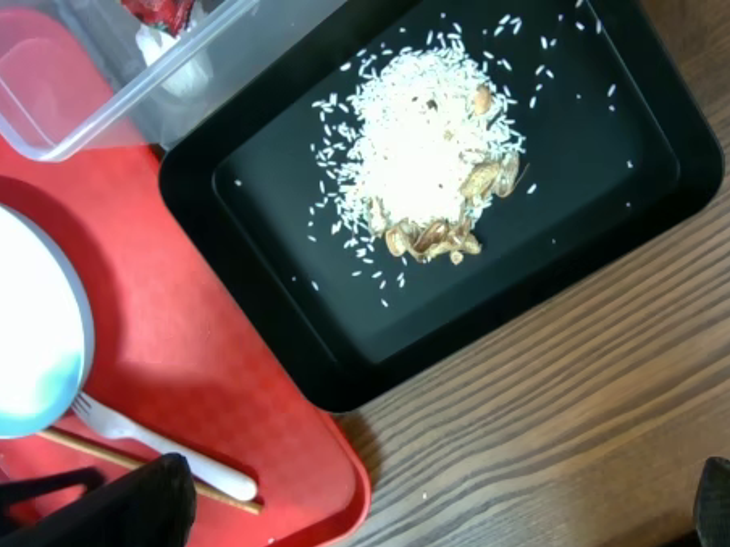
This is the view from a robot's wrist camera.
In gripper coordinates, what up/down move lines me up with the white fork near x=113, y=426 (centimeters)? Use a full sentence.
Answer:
In the gripper's frame, the vertical correction needed to align with the white fork near x=113, y=426 is 18.4 centimeters down.
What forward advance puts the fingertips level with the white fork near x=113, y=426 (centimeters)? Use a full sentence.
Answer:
Along where the gripper points, the separation between its tips and the white fork near x=113, y=426 is 23.7 centimeters.
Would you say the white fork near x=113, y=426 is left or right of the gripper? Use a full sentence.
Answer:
Relative to the end effector, the white fork near x=113, y=426 falls on the left.
